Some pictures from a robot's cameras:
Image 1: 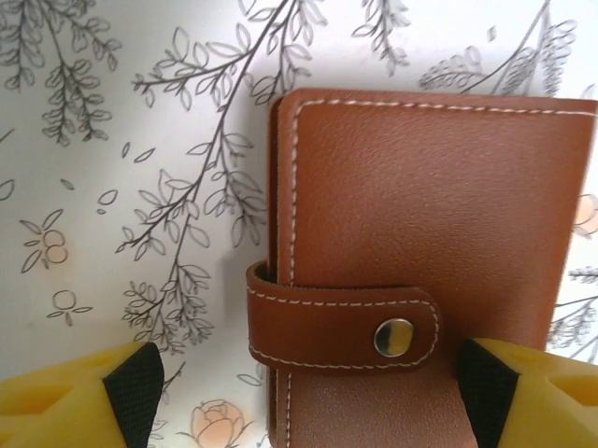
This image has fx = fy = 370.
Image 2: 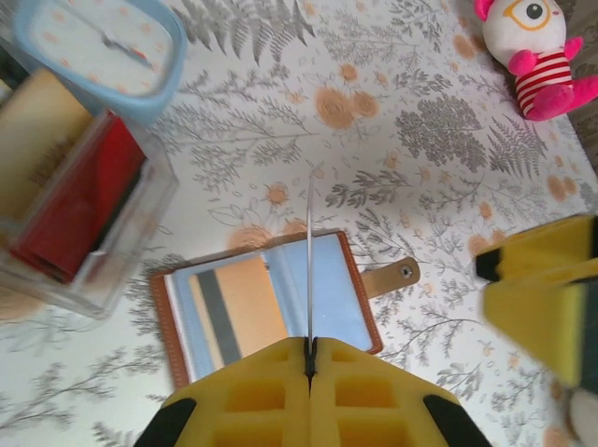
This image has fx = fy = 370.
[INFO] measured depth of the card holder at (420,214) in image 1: 80 millimeters.
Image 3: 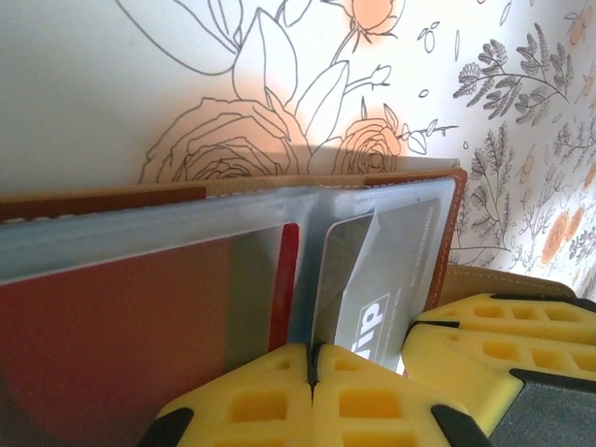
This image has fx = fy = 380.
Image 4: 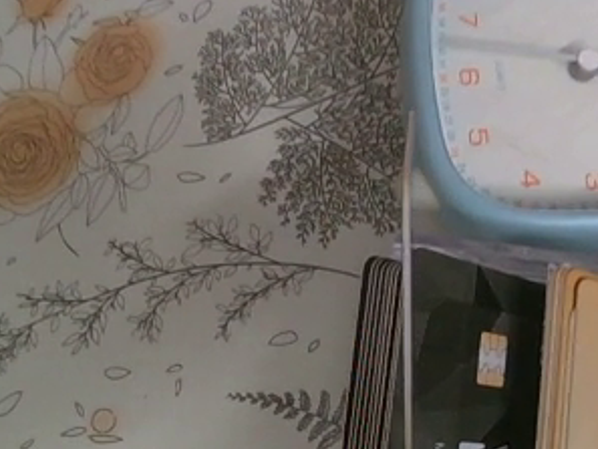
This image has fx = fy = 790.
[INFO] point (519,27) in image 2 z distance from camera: 475 millimeters.
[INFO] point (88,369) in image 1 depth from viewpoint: 74 millimeters.
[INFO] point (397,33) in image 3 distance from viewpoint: 94 millimeters.
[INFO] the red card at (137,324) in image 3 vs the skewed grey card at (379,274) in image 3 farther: The skewed grey card.
